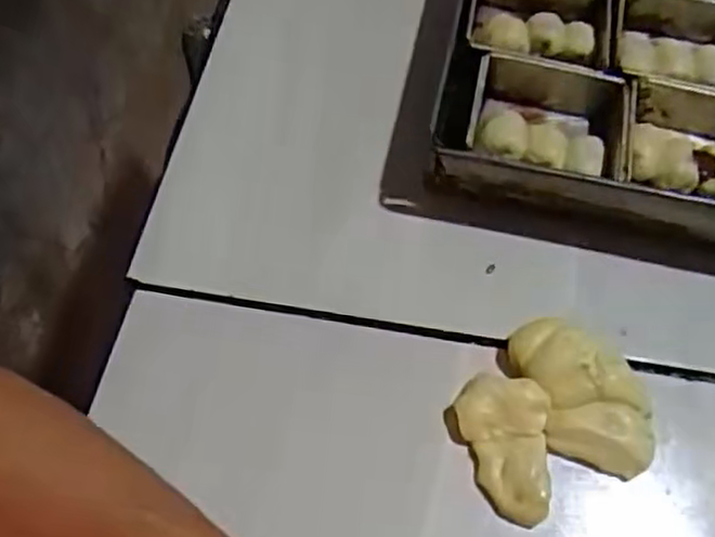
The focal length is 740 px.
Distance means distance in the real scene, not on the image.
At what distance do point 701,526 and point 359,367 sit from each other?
24.8cm

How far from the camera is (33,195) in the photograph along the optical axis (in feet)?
3.482

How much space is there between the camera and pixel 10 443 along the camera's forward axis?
1.064 feet

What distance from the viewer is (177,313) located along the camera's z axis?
0.493m

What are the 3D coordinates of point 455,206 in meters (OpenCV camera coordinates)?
(0.073, -0.045, 0.521)

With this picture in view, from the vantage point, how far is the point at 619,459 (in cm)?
42.1

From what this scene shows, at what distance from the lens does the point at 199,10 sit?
1498mm

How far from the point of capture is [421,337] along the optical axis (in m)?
0.478

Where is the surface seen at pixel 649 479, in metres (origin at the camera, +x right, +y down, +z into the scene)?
(0.198, 0.141, 0.482)

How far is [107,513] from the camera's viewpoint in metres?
0.309

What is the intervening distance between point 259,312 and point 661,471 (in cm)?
28.5

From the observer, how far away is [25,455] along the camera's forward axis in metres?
0.323

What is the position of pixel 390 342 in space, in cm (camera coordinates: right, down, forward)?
(2.4, 4.7, 48.1)

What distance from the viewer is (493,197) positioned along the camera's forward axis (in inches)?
20.47

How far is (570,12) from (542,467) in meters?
0.380
